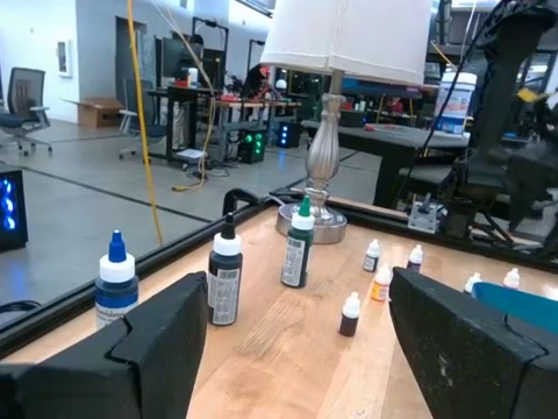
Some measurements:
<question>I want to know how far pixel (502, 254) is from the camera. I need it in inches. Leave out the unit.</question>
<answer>26.8</answer>
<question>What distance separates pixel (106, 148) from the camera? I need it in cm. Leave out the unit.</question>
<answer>496.6</answer>
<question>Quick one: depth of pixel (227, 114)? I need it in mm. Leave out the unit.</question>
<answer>4682</answer>
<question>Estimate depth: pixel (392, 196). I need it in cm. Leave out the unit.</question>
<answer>112.8</answer>
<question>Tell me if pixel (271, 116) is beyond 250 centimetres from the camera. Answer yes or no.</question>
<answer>Yes</answer>
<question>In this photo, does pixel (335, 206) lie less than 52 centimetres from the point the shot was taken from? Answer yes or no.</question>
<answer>No</answer>
